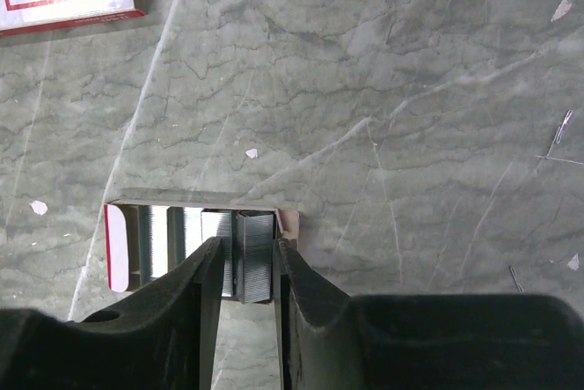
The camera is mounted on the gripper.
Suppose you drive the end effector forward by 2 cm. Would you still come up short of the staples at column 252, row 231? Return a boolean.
false
